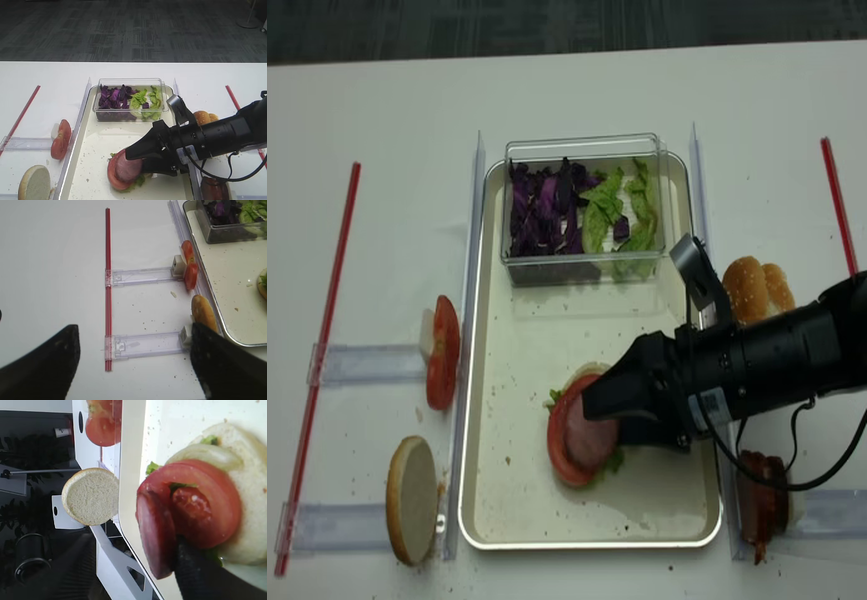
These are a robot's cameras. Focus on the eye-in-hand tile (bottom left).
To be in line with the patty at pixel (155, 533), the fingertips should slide 11 mm to the right.
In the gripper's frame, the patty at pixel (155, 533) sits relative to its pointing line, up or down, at 15 mm up.
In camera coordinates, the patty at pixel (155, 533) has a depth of 109 mm.
